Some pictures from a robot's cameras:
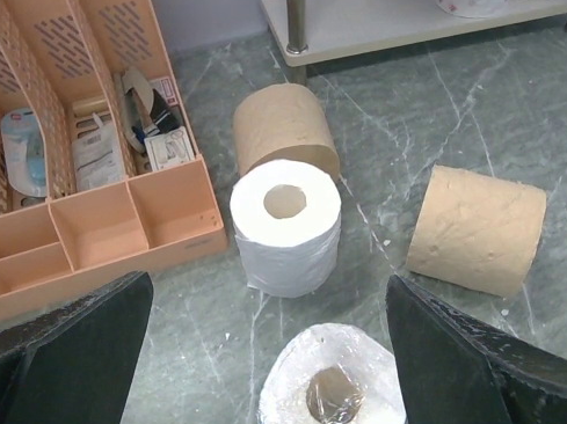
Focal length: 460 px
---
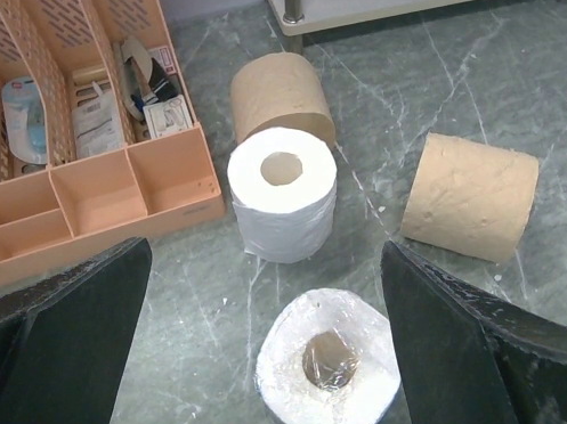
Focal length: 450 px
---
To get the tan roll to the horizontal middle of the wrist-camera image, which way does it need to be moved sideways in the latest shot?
left
